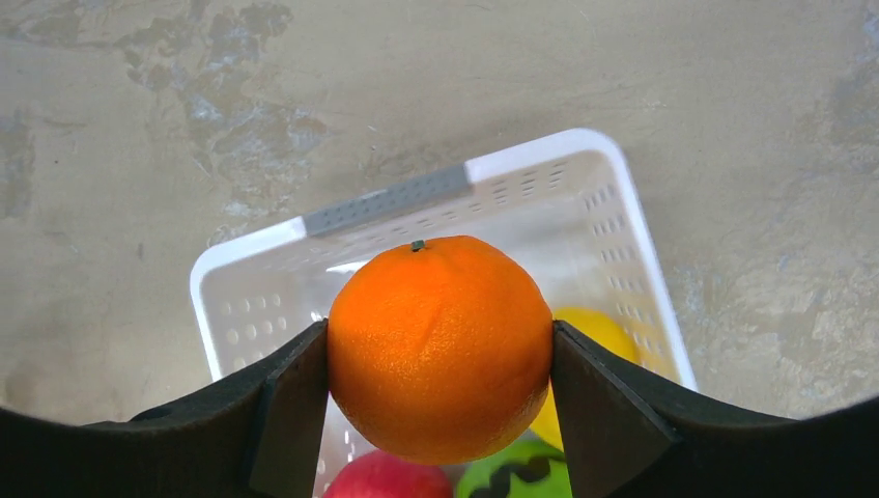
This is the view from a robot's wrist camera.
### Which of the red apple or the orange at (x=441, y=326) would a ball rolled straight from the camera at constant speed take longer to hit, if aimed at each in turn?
The red apple.

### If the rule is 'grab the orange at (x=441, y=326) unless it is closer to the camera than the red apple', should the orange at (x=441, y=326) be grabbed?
No.

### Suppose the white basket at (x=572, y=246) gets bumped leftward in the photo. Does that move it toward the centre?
Yes.

